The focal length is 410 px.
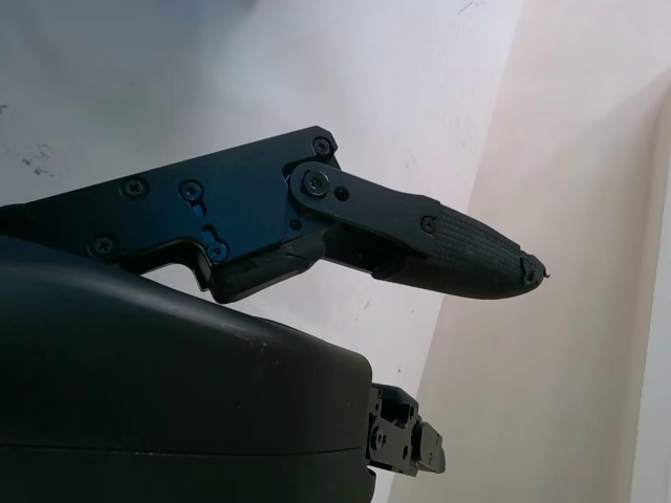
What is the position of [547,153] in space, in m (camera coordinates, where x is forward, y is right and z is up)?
(0.478, 0.238, 0.116)

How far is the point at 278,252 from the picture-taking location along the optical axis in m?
0.08

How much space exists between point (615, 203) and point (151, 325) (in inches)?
19.47

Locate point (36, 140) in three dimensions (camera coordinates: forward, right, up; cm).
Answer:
(14.1, -10.6, 3.9)

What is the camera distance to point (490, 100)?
51.6 cm

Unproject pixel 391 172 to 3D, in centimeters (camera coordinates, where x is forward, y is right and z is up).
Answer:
(35.0, 4.0, 6.8)

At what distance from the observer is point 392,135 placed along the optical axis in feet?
1.12

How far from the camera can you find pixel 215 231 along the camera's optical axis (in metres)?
0.08

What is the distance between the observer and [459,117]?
448 millimetres

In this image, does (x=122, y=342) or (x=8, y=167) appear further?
(x=8, y=167)

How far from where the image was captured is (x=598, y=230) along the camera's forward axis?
0.43m

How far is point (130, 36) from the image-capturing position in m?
0.16

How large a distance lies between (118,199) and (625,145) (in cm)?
51.9

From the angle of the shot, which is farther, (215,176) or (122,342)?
(215,176)

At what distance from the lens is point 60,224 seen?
0.222ft

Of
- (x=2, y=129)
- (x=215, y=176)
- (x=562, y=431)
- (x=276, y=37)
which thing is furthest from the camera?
(x=562, y=431)

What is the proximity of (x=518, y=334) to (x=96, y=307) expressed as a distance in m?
0.45

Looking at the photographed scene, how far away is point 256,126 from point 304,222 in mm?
154

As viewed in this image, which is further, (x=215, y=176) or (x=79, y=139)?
(x=79, y=139)

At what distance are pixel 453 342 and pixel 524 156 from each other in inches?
9.28

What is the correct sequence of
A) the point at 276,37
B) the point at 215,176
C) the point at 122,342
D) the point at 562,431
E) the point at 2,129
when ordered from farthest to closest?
the point at 562,431
the point at 276,37
the point at 2,129
the point at 215,176
the point at 122,342

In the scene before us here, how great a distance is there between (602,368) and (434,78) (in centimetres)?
32.5

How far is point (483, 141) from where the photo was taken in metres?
0.51
